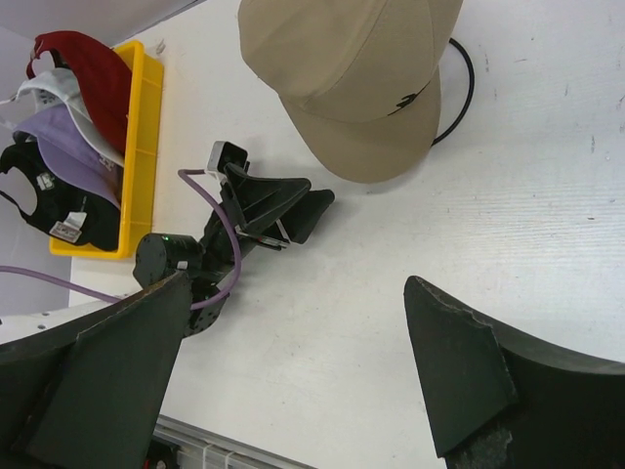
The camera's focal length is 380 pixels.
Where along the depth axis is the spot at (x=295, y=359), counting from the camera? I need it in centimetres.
About 50 cm.

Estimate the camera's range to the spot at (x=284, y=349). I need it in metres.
About 0.51 m.

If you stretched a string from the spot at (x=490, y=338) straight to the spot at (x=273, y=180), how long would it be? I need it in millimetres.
About 355 mm.

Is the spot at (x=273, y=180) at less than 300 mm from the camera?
No.

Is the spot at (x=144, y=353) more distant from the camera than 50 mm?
Yes.

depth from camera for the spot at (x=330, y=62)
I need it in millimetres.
About 268 mm.

